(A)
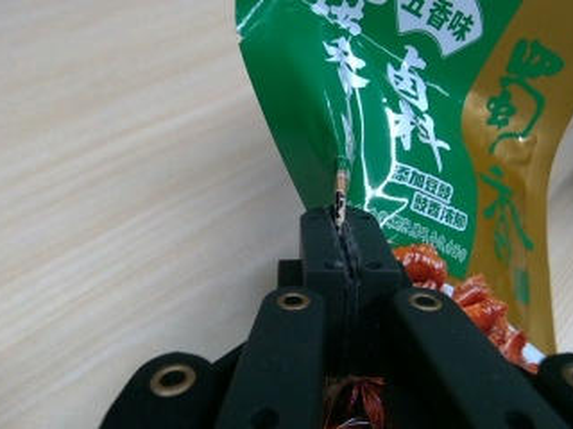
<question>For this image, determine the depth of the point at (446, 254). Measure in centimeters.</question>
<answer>12.8</answer>
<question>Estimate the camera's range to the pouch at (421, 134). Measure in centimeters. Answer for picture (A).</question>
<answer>13.4</answer>
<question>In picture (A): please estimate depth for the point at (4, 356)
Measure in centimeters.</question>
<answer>15.1</answer>
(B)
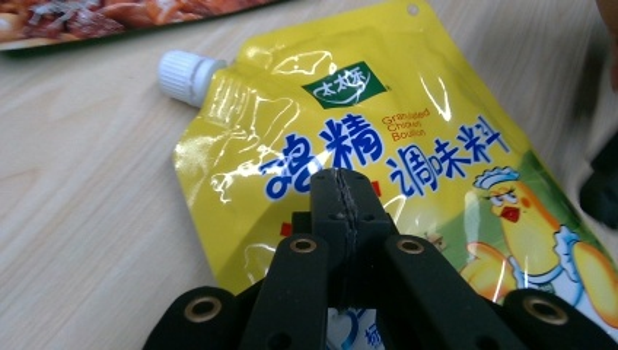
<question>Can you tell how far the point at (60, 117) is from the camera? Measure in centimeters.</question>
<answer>12.7</answer>
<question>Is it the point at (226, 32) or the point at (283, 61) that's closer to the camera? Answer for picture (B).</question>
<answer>point at (283, 61)</answer>
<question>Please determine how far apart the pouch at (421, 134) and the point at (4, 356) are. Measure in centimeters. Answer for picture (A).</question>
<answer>17.6</answer>
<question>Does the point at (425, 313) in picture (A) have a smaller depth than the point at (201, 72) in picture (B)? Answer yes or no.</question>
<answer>Yes.</answer>
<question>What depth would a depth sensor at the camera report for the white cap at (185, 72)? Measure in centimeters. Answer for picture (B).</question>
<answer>12.5</answer>
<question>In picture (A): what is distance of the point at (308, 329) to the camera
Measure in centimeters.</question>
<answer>6.3</answer>
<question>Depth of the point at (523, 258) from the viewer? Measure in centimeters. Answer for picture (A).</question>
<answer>15.8</answer>
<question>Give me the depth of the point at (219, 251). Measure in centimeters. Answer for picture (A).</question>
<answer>18.1</answer>
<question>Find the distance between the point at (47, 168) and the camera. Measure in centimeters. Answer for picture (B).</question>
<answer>11.8</answer>
